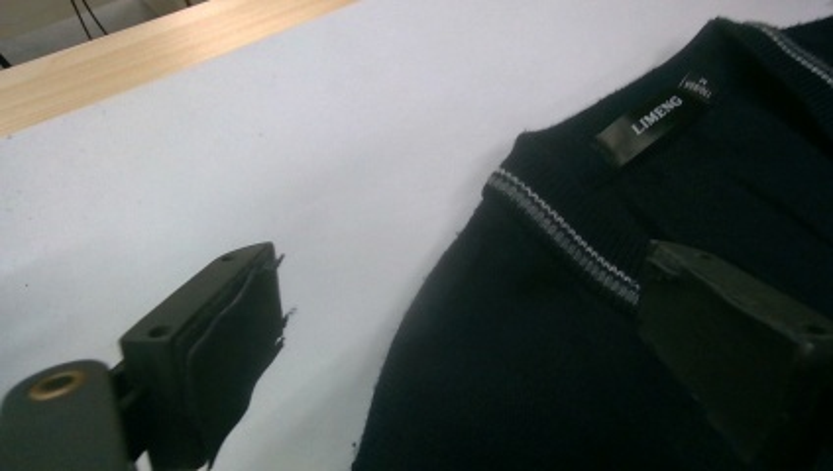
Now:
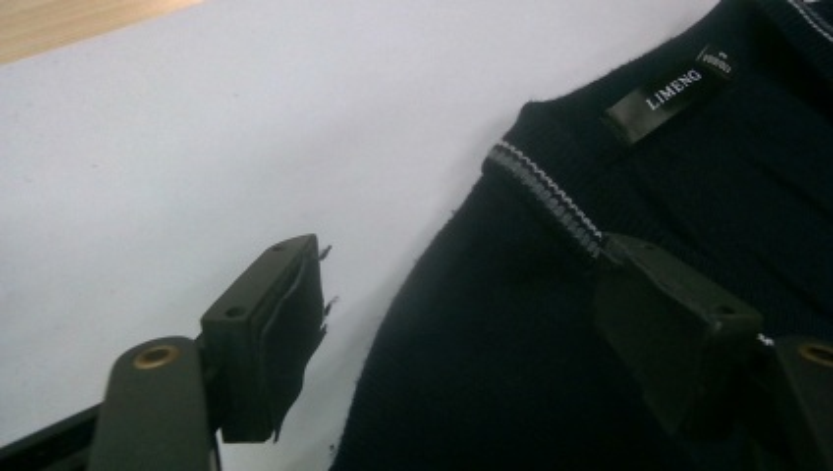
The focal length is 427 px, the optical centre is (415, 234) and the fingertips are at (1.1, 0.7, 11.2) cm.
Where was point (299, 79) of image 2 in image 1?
[315, 118]
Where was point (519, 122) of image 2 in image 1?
[514, 151]
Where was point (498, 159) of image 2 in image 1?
[496, 185]
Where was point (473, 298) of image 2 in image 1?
[476, 311]
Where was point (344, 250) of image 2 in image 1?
[358, 270]
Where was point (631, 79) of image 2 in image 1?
[618, 107]
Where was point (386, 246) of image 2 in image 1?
[396, 266]
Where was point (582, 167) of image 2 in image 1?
[573, 190]
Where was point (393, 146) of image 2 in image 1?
[402, 175]
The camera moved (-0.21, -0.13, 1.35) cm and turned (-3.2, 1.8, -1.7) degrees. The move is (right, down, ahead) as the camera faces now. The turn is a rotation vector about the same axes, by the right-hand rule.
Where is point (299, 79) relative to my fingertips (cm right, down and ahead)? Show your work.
Match in image 1: (315, 118)
Lens distortion: small
Without the rotation = (315, 118) rotated by (3.2, -1.8, 1.7) degrees = (303, 88)
Shift in y = 88 - 79 = 9 px, too small to triangulate
Depth by eye ~ 17.4 cm
Right of the camera = (x - centre x) * depth / focal length = (299 - 415) * 17.4 / 427 = -4.7 cm
Down from the camera = (y - centre y) * depth / focal length = (79 - 234) * 17.4 / 427 = -6.3 cm
From the fingertips = (right, down, depth) - fingertips = (-4.7, -6.3, 17.4) - (1.1, 0.7, 11.2) = (-5.8, -7.0, 6.2) cm
If I closed now, would that point be between the fingertips? no
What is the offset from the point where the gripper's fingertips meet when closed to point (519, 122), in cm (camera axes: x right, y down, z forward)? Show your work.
Match in image 1: (514, 151)
Lens distortion: small
Without the rotation = (514, 151) rotated by (3.2, -1.8, 1.7) degrees = (504, 129)
Shift in x = 504 - 519 = -15 px
Pixels from centre = 504 - 415 = 89 px
Depth = (focal length * move right - pixels from centre * move ahead) / shift = (427 * (-0.21) - 89 * 1.35) / (-15) = (-89.67 - 120.15) / (-15) = -209.82 / (-15) = 14.0 cm
Right of the camera = (x - centre x) * depth / focal length = (519 - 415) * 14.0 / 427 = 3.4 cm
Down from the camera = (y - centre y) * depth / focal length = (122 - 234) * 14.0 / 427 = -3.7 cm
From the fingertips = (right, down, depth) - fingertips = (3.4, -3.7, 14.0) - (1.1, 0.7, 11.2) = (2.3, -4.4, 2.8) cm
If I closed now, would that point be between the fingertips? no
